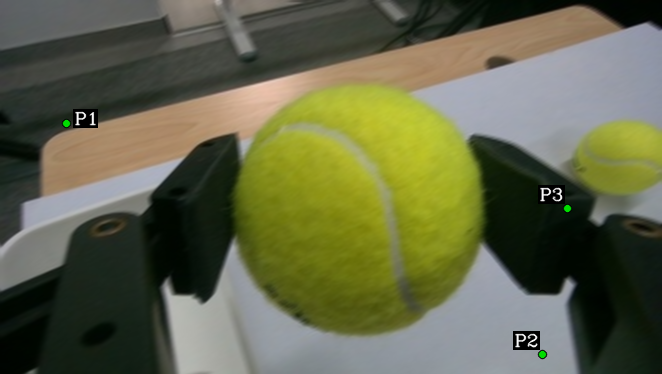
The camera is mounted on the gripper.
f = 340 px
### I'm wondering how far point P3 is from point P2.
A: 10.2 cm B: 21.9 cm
B

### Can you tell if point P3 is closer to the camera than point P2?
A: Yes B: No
A

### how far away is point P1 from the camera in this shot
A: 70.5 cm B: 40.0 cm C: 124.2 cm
C

